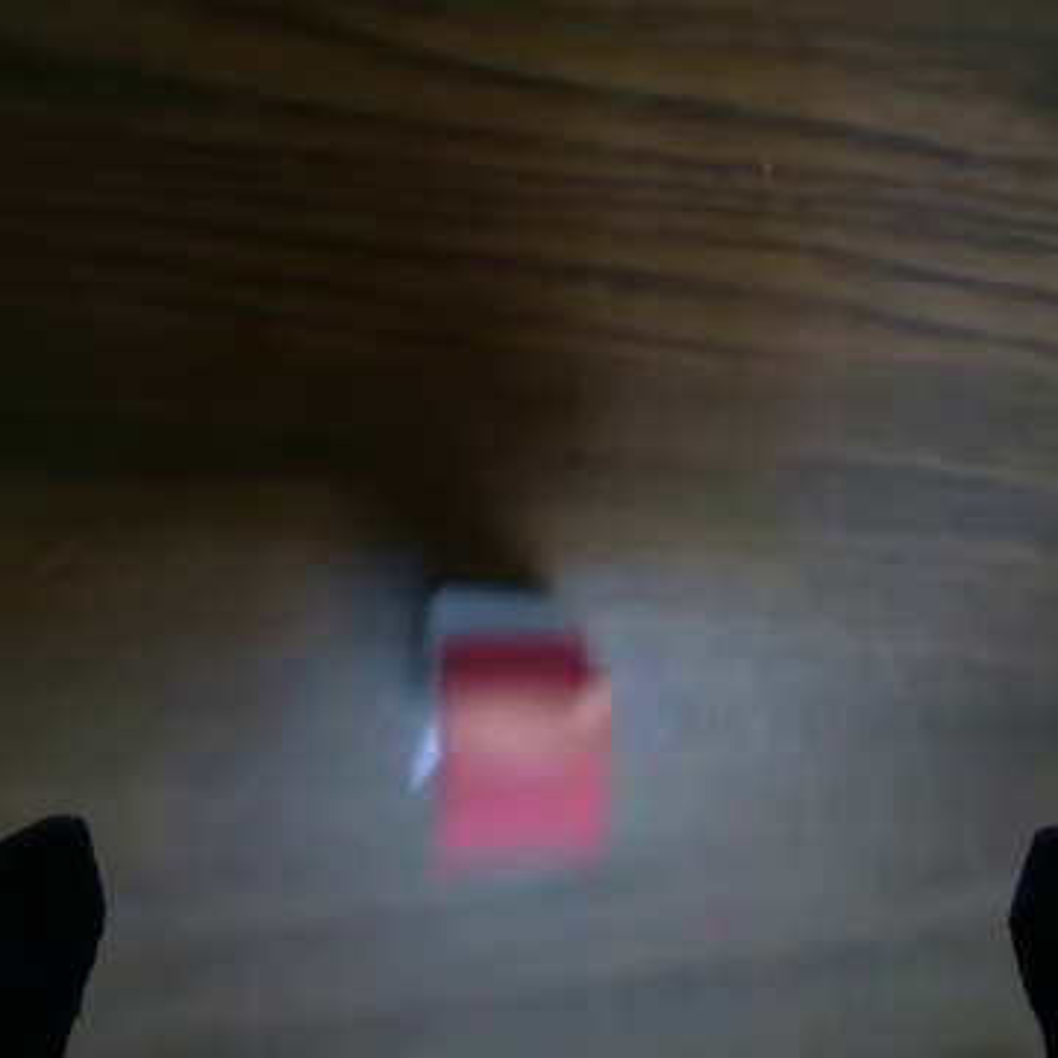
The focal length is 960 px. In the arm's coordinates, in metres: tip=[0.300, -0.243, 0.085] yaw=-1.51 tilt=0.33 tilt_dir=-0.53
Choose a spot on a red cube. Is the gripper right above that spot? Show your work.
Red cube: at (515, 756)
Spot straight below the gripper: (504, 708)
Gap right in the picture: about 0.002 m
Gap up in the picture: about -0.007 m
Picture right, in the arm's axes = (cos(yaw), sin(yaw)) = (cos(-1.51), sin(-1.51)) = (0.061, -0.998)
Picture up, in the arm's axes = (-sin(yaw), cos(yaw)) = (0.998, 0.061)
Move = gap right * picture right + gap up * picture up = 0.002 * (0.061, -0.998) + (-0.007) * (0.998, 0.061) = (-0.007, -0.002) m
Goal = tip + move = (0.300, -0.243) + (-0.007, -0.002) = (0.293, -0.245) m
Distance to move = sqrt((-0.007)^2 + (-0.002)^2) = 0.007 m
Lined up (within 0.02 m)? 0.007 < 0.02, so yes
